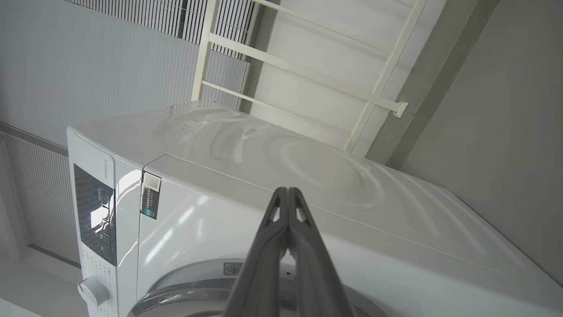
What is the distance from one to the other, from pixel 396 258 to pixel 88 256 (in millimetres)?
461

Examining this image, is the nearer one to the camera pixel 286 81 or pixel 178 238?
pixel 178 238

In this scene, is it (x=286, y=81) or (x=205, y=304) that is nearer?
(x=205, y=304)

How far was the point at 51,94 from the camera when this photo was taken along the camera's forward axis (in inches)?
40.72

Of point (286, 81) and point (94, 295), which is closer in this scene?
point (94, 295)

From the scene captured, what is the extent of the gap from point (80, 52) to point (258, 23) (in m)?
0.831

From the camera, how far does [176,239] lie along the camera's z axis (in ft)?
0.902

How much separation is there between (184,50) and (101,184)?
2.707 ft

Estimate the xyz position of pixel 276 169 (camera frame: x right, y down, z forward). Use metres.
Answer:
(-0.004, 0.020, 0.356)

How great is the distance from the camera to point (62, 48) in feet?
3.129

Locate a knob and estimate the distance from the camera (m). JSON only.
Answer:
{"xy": [93, 290], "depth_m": 0.353}

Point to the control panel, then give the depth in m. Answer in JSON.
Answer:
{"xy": [94, 215], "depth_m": 0.302}

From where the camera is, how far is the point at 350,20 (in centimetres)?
85.2

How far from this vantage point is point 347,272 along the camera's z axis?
0.251 metres

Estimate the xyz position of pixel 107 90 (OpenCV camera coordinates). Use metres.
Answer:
(-0.809, -0.313, 1.007)

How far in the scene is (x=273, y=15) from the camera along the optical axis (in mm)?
861

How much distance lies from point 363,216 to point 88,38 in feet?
4.290

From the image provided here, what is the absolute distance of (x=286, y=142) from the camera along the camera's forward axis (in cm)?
48.9

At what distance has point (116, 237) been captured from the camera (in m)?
0.304
